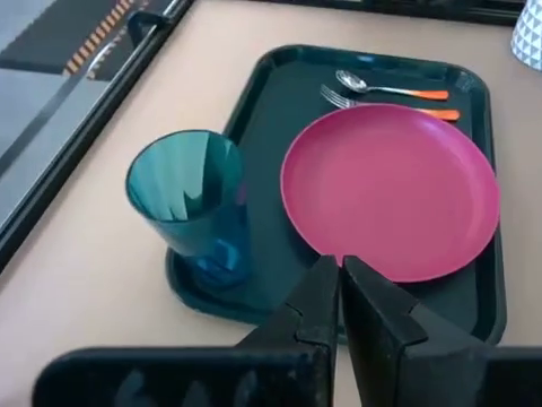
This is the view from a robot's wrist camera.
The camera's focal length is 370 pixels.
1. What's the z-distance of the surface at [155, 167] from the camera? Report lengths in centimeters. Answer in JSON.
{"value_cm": 32.6}
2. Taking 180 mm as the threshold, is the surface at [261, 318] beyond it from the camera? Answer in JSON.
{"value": true}
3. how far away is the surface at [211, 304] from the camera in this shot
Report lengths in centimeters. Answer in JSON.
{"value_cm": 39.3}
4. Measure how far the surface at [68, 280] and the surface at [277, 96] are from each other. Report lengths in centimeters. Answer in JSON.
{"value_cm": 39.5}
